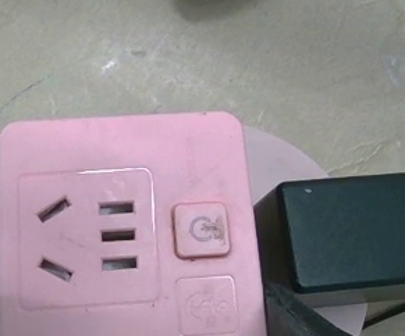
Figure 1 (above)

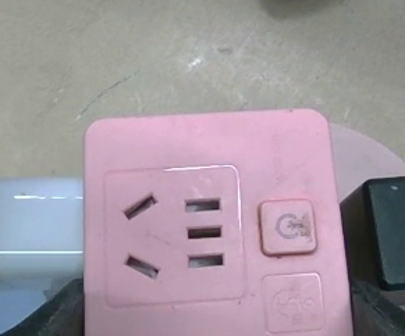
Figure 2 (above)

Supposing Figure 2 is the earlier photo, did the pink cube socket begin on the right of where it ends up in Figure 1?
yes
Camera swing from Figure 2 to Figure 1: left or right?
right
